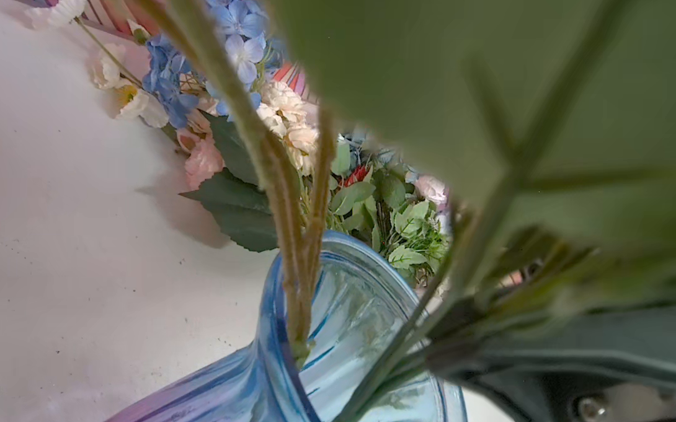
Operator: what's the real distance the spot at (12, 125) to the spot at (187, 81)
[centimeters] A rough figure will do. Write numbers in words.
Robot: Fourteen centimetres.
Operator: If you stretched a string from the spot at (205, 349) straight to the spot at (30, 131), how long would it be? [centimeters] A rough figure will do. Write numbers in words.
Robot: Twenty-three centimetres.
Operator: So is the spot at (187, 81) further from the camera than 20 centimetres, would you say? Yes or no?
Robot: Yes.
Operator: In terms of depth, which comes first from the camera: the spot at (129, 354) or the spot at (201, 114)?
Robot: The spot at (129, 354).
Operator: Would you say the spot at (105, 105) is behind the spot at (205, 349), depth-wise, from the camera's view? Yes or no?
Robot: Yes.
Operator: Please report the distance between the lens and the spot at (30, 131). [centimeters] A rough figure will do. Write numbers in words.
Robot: Thirty-seven centimetres.
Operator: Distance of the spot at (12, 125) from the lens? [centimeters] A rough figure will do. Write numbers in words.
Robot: Thirty-six centimetres.
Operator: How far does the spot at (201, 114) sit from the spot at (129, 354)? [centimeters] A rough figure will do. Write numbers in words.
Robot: Twenty-three centimetres.
